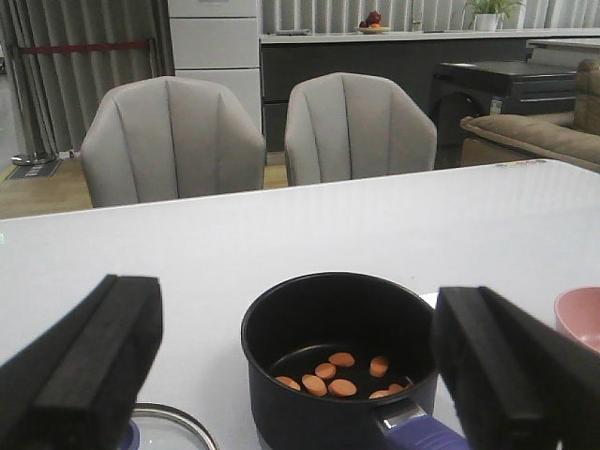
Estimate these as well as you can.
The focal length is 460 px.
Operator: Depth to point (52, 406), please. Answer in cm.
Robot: It's 6.8cm away.
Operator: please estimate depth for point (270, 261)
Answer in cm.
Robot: Roughly 66.3cm from the viewpoint.
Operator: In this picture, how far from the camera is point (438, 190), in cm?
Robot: Somewhere near 91.9cm.
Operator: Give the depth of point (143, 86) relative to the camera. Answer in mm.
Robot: 1293mm.
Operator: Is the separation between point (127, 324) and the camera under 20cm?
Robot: Yes
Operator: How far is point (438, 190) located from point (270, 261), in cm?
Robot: It's about 42.3cm.
